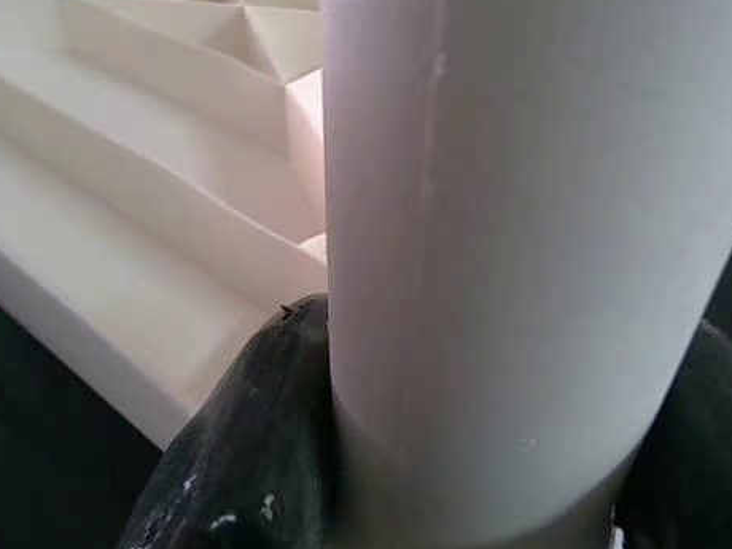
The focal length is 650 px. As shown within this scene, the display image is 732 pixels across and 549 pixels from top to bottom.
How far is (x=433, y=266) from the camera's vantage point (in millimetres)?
53

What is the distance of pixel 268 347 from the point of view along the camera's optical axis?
0.070m

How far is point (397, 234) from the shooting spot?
2.14 inches

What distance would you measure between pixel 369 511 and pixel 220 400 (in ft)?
0.066

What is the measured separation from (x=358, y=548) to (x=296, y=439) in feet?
0.066

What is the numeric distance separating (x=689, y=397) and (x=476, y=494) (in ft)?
0.075

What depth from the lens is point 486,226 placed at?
0.167 ft

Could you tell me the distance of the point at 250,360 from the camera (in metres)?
0.070

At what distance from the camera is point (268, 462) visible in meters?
0.059

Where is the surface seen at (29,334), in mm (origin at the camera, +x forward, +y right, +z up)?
(212, -106, -19)

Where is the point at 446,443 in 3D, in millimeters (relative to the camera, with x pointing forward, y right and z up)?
(60, 8, -16)

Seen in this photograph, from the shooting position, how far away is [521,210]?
5.0 cm

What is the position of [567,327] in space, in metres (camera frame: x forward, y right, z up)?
(0.053, 0.017, -0.004)

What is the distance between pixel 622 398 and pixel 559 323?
12 millimetres

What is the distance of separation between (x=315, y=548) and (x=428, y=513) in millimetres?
12

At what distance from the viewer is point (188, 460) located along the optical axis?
6.2 centimetres

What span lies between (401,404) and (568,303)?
19 millimetres

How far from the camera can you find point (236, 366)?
0.071 meters
